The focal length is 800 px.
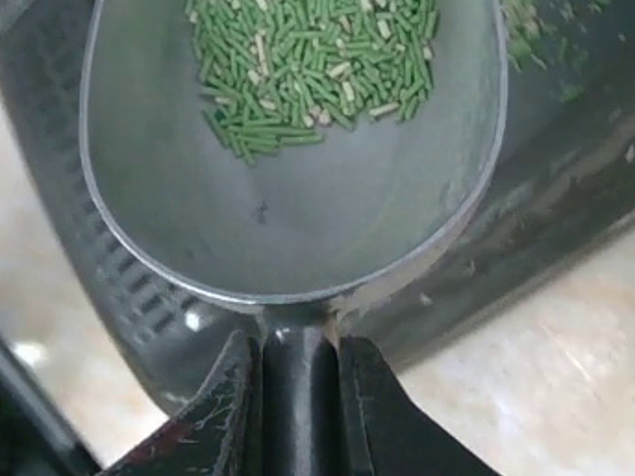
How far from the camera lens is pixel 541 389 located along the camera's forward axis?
1.033ft

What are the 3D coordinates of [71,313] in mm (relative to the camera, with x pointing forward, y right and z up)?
(450, -137, -42)

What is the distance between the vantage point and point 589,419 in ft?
1.001

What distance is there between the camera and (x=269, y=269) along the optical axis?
14.9 cm

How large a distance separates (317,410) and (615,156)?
0.138 metres

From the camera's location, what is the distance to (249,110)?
0.546 feet

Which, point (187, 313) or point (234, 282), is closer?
point (234, 282)

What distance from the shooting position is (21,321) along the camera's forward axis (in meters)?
0.472

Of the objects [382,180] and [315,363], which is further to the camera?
[382,180]

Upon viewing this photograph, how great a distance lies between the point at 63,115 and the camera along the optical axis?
1.108 feet

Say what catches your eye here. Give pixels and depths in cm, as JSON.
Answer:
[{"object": "scoop", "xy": [293, 165], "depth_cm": 16.3}]

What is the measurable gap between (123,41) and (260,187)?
39mm

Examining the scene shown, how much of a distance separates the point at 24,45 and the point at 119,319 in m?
0.127

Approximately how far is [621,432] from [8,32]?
0.991 feet

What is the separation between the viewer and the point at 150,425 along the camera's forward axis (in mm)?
422

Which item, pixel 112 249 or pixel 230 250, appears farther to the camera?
pixel 112 249

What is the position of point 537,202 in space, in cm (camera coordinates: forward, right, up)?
(22.2, 6.2, 1.0)

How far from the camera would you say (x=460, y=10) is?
16.2cm
